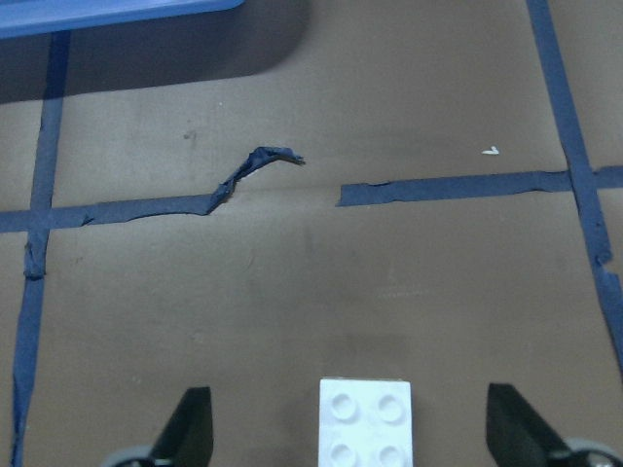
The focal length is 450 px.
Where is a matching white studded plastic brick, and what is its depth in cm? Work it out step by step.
Position in the image: (364, 413)
Edges: (319, 422), (411, 422)
Apparent size = 411 − 319 = 92 px
Real size ≈ 3.1 cm
Distance from the camera = focal length × real size / apparent size = 450 × 3.1 / 92 = 15.2 cm
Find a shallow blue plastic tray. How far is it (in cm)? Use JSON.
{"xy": [22, 17], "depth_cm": 19.6}
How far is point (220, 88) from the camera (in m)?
0.217
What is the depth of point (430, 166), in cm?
20.1
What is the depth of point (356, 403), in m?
0.157
